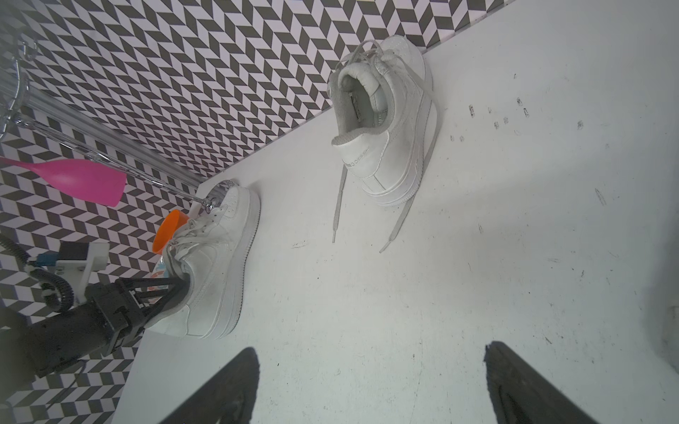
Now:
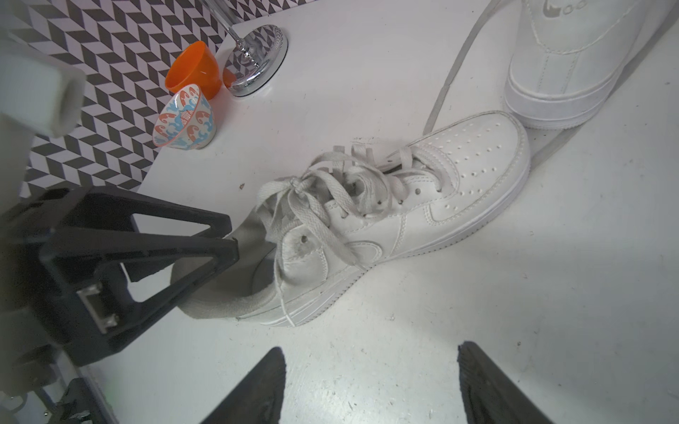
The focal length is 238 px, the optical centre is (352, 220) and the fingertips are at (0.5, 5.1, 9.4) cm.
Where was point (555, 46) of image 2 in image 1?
[362, 175]
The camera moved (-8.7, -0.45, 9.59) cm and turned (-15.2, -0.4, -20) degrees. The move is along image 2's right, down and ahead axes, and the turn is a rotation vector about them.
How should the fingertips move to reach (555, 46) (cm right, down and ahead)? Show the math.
In image 1: (362, 175)
Lens distortion: small
With the camera's turn undone = (362, 175) rotated by (15.2, 0.4, 20) degrees = (392, 113)
Disparity in x = 392 − 555 = -163 px
Pixels from centre = 392 − 352 = 40 px
Depth = (focal length × move right − pixels from centre × move ahead) / disparity = (238 × (-8.7) − 40 × 9.59) / (-163) = (-2070.6 − 383.6) / (-163) = -2454.2 / (-163) = 15.1 cm
Right of the camera ≈ 12.9 cm
Down from the camera ≈ -10.4 cm
From the fingertips = (right, down, depth) − fingertips = (12.9, -10.4, 15.1) − (0.5, 5.1, 9.4) = (12.4, -15.5, 5.7) cm
Between the fingers? no
